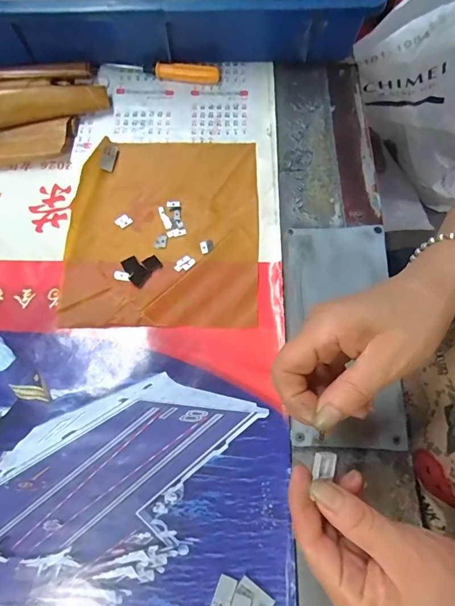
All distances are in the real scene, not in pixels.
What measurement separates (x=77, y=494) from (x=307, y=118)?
428mm

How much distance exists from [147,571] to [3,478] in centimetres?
13.6

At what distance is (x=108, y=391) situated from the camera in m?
0.34

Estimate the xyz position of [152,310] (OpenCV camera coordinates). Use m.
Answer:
(-0.067, 0.007, 0.351)

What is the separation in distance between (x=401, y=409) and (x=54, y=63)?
1.605 feet

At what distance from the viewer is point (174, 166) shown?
0.40 meters

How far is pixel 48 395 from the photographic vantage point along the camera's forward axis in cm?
33.4

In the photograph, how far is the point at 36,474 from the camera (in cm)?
31.6

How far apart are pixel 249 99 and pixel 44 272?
0.28m

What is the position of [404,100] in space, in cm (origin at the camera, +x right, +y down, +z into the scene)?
(35.7, -40.8, 79.0)

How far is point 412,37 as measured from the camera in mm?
660

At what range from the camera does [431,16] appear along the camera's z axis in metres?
0.64

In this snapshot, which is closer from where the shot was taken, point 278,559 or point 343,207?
point 278,559

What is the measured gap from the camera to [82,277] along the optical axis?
1.208 ft

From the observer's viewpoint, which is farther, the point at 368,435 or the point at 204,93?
the point at 204,93

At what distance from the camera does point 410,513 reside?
0.31m

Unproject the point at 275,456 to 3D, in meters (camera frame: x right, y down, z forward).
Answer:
(0.039, 0.126, 0.321)

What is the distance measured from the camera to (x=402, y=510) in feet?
1.03

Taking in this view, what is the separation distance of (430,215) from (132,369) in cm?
110.4

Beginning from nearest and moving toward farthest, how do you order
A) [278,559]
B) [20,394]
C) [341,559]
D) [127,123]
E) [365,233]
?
[341,559] < [278,559] < [20,394] < [365,233] < [127,123]

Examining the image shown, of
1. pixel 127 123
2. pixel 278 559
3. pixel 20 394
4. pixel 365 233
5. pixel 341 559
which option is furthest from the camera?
pixel 127 123

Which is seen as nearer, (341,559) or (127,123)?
(341,559)

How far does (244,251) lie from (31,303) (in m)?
0.20
